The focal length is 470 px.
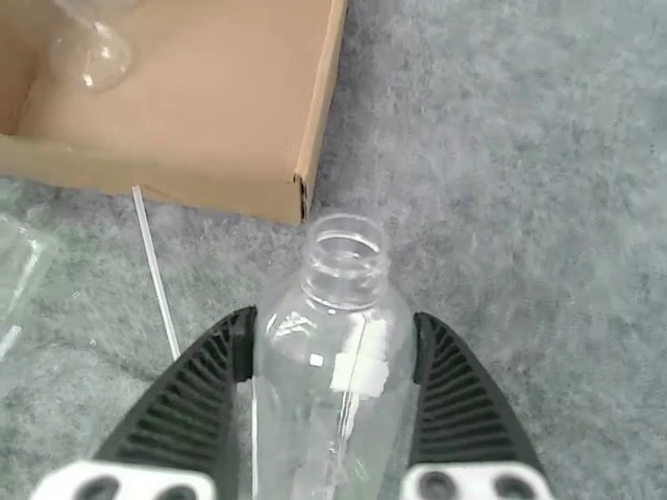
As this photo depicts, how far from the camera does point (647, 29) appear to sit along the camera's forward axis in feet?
0.96

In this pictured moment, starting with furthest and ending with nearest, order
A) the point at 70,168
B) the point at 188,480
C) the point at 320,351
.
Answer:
the point at 70,168, the point at 320,351, the point at 188,480

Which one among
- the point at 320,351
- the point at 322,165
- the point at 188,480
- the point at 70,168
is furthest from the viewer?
the point at 322,165

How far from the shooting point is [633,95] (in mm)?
275

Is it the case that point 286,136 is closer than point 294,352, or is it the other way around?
point 294,352

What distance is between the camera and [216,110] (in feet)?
0.82

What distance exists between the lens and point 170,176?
0.638 ft

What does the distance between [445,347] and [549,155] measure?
18.1 centimetres

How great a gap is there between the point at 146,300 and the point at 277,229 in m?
0.07

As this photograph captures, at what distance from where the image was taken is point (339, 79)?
10.39 inches

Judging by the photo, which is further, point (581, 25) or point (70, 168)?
point (581, 25)

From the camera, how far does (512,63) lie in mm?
275

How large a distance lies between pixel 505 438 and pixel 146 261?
0.19 metres

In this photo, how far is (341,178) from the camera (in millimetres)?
244

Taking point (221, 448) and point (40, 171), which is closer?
point (221, 448)

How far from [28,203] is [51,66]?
7.5 cm

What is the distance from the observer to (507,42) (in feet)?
0.92

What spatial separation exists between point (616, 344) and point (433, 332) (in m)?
0.15

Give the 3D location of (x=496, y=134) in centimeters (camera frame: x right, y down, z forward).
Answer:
(8.4, -6.4, 25.9)

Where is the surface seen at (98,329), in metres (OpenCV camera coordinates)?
(-0.110, 0.035, 0.212)

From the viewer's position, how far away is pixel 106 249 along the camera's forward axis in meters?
0.22

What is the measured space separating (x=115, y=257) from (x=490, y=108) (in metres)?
0.21

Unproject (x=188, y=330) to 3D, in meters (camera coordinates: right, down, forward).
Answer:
(-0.071, 0.036, 0.214)
